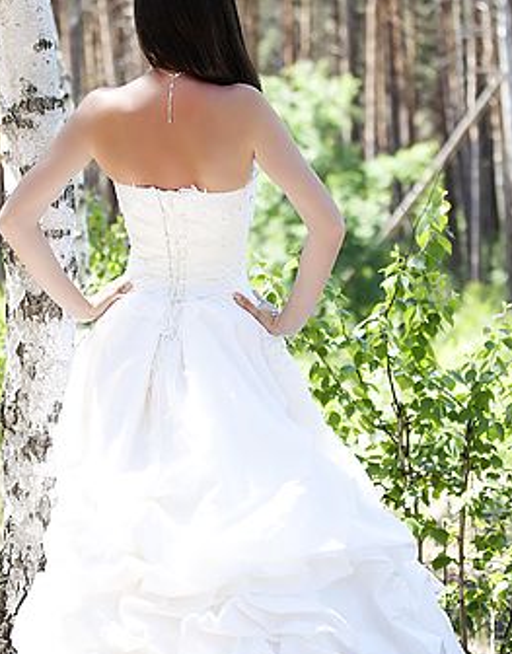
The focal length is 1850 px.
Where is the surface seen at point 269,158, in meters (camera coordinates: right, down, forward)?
(0.04, -0.46, 5.04)

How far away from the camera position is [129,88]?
5.07 metres

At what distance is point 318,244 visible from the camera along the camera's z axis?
515cm

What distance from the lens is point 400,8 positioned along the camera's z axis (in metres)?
35.3

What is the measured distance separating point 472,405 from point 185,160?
73.1 inches

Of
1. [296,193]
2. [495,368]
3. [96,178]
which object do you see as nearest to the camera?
[296,193]

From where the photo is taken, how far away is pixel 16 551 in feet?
18.8

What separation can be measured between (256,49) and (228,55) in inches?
1003

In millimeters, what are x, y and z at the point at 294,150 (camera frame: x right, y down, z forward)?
(107, -484, 5087)

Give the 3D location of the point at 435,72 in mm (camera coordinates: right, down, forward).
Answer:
(3915, -5554, 40512)

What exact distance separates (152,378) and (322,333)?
60.0 inches

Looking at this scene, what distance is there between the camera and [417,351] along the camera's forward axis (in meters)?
6.51

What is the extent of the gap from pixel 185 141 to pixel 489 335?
6.09ft

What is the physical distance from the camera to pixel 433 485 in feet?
21.9

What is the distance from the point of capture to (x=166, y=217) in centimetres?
517

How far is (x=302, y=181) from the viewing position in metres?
5.06

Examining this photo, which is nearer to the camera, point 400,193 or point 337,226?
point 337,226

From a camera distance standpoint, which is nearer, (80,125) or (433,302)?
(80,125)

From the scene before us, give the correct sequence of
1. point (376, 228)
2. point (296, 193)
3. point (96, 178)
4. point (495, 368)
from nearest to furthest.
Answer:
point (296, 193), point (495, 368), point (376, 228), point (96, 178)

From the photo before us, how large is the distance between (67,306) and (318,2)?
38118 mm

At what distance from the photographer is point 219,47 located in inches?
198

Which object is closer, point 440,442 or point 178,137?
point 178,137

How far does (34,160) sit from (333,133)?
1889 cm
